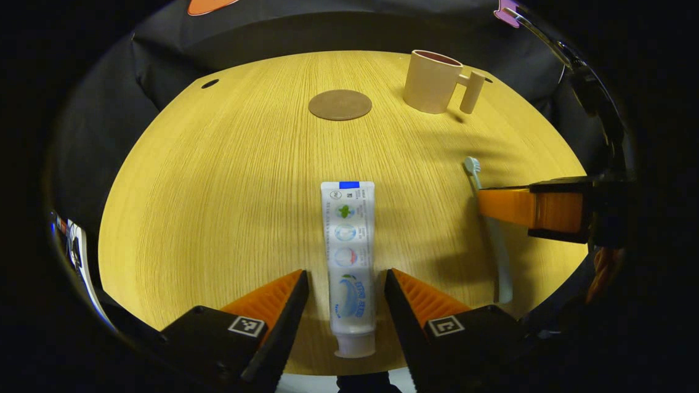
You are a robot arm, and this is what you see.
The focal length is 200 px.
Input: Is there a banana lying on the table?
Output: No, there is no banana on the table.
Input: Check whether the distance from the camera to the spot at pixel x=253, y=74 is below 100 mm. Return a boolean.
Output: False
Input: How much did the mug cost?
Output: The photo can't show what the mug cost.
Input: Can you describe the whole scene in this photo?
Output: A wide-angle view looks down on a light wood-grain tabletop holding a white tube, a toothbrush, a mug and a flat round disc. Black grippers with orange fingers reach in from the bottom and the right side. Dark material surrounds the table.
